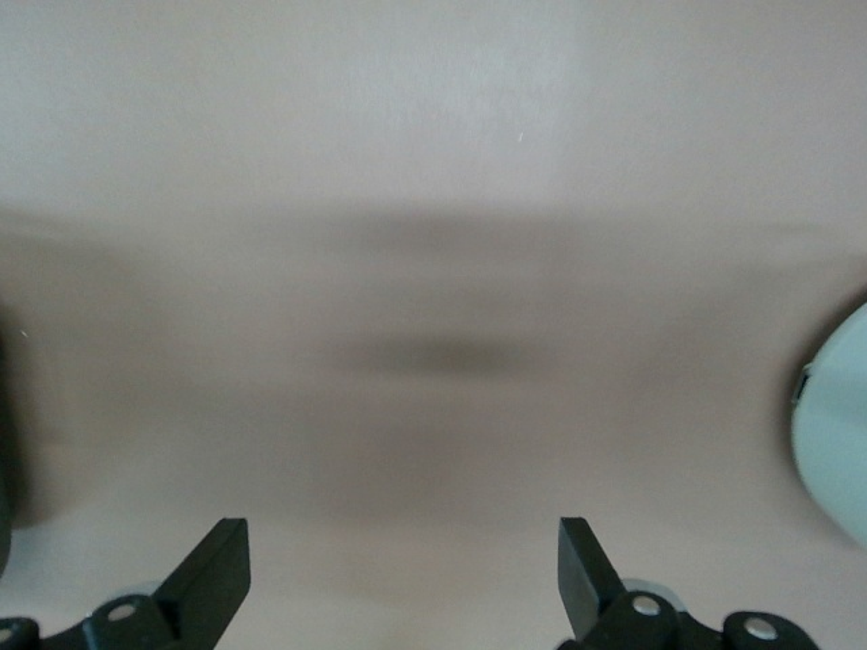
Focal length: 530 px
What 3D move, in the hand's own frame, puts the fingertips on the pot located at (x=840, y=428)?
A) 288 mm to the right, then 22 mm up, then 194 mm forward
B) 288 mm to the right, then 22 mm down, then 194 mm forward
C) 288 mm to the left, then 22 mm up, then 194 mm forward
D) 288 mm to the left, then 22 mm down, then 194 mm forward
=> B
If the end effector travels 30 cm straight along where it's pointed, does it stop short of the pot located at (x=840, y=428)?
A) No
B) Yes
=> A
